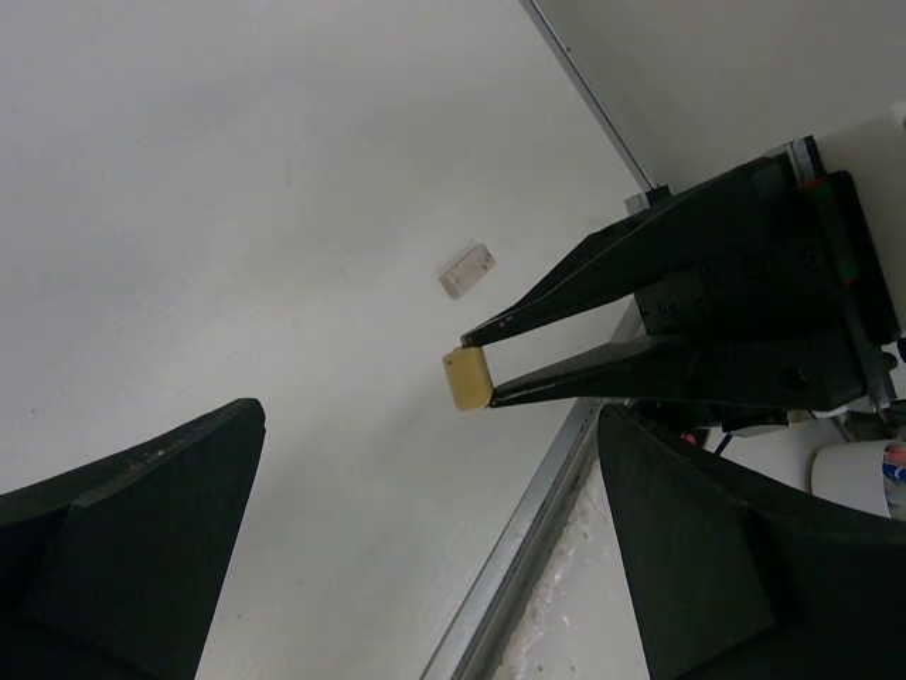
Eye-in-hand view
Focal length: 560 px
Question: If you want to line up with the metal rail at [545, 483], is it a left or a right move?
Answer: right

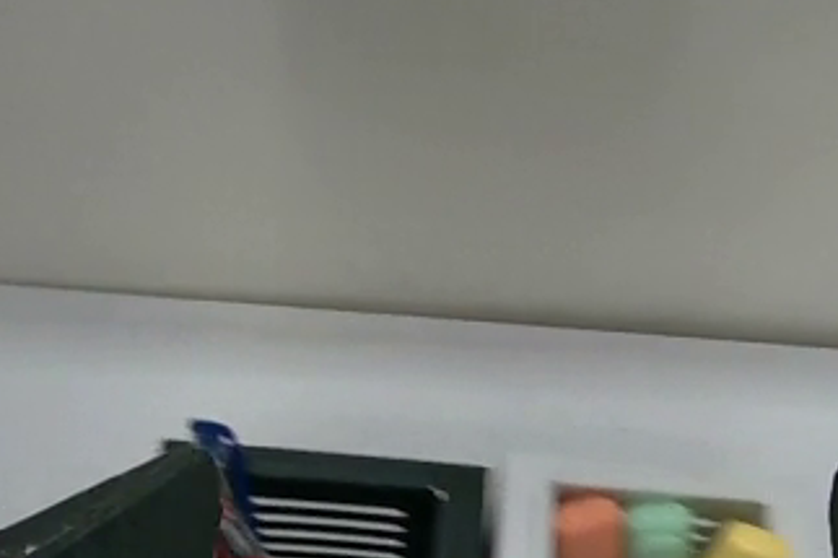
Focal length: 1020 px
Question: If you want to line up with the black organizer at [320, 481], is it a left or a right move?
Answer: left

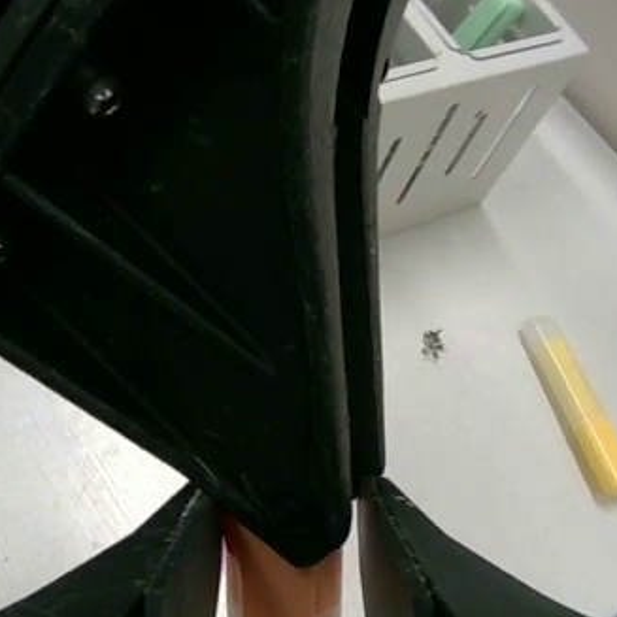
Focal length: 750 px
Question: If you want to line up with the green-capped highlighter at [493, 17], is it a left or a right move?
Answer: right

